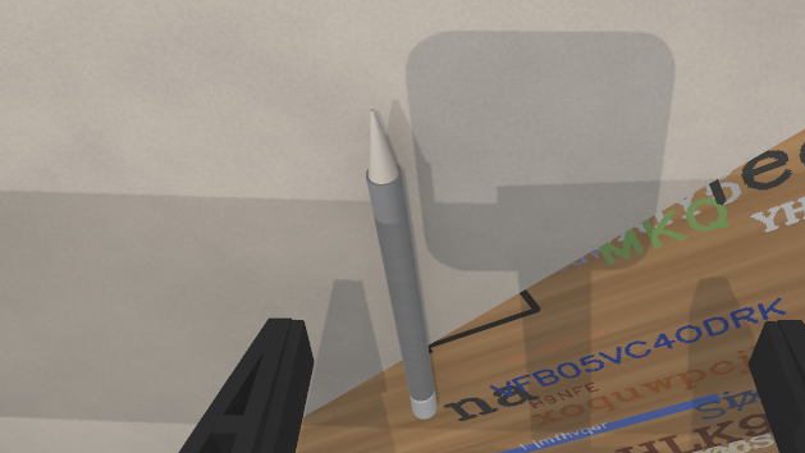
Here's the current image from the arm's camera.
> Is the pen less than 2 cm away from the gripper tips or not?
no
